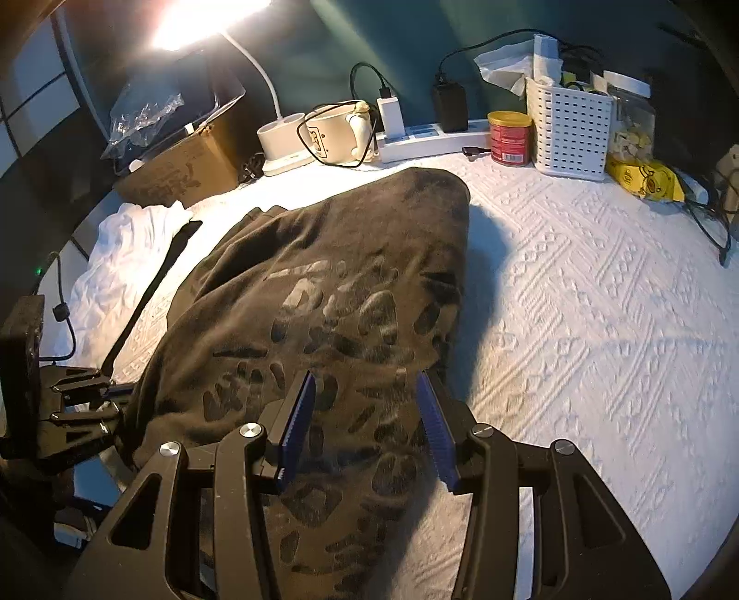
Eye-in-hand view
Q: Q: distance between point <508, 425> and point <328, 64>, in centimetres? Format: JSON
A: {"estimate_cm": 49.2}
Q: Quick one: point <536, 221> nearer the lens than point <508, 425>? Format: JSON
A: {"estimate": false}
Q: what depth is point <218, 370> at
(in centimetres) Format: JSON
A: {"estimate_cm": 16.6}
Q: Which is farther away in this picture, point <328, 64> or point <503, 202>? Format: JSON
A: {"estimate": "point <328, 64>"}
